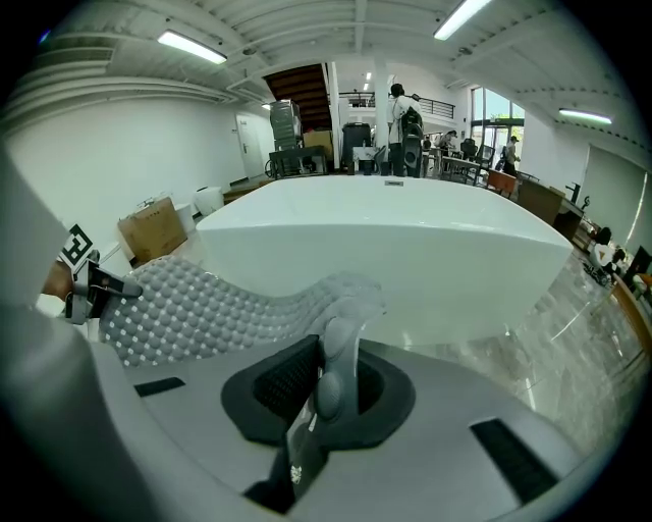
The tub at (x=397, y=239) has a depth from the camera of 280mm.
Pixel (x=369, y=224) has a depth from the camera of 276mm.
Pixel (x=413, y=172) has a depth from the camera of 1856mm.
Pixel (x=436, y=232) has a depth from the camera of 259mm.
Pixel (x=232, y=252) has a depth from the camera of 374mm.
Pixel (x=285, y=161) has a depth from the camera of 2758mm.
